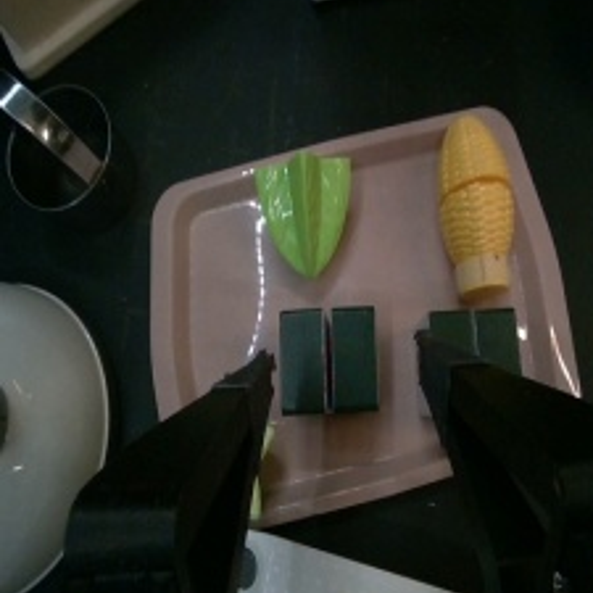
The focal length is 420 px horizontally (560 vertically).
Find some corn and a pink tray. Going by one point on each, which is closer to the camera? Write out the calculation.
Corn: at (478, 196), depth: about 20.2 cm
Pink tray: at (212, 235), depth: about 23.5 cm
Compare the depths: 20.2 < 23.5
Closer to the camera: corn
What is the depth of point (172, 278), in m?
0.223
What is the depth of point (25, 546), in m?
0.170
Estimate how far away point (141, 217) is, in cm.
23.8
